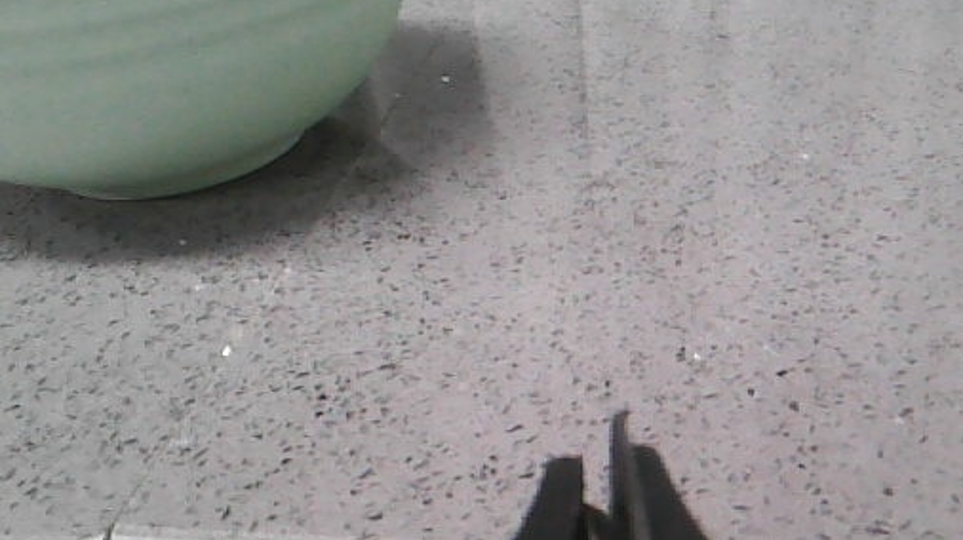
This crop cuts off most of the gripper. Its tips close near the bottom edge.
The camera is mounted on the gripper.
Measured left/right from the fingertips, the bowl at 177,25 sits 4.1 in to the left.
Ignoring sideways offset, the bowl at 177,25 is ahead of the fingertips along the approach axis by 5.4 in.
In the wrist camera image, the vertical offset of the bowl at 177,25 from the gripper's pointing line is 1.8 in up.
